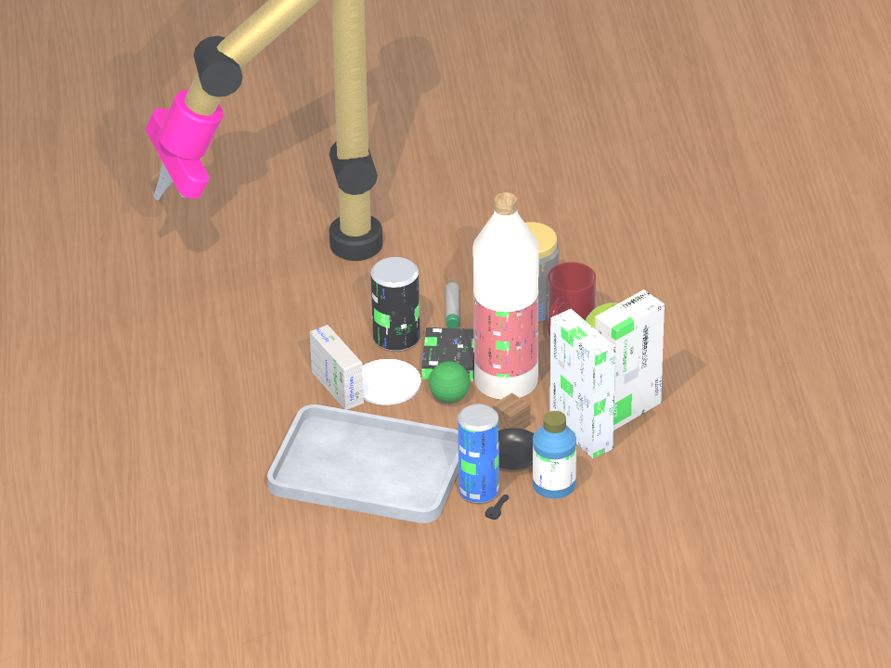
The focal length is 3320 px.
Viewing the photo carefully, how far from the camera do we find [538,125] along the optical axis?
16.575ft

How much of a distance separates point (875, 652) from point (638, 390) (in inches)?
21.14

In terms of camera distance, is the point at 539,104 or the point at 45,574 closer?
the point at 45,574

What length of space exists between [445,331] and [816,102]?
808 mm

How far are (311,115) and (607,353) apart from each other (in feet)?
2.982

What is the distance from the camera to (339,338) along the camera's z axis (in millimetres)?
4548

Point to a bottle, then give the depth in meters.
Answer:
[554, 457], 4.354 meters

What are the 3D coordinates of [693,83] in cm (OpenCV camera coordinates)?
(38.3, -38.6, 513.1)

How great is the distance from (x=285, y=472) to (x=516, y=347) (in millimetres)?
357

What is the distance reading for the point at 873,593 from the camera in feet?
13.951

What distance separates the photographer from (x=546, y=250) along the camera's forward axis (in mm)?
4607

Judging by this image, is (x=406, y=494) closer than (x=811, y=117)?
Yes

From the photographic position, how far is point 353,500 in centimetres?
437.6

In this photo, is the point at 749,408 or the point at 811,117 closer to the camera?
the point at 749,408

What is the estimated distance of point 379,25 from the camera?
5.268 meters

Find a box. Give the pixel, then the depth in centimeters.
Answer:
(336, 367), 451.8 centimeters

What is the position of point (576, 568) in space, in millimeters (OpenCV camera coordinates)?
(170, 303, 4296)

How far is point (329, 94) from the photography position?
5.124 m

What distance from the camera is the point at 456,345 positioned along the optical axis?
4608 millimetres
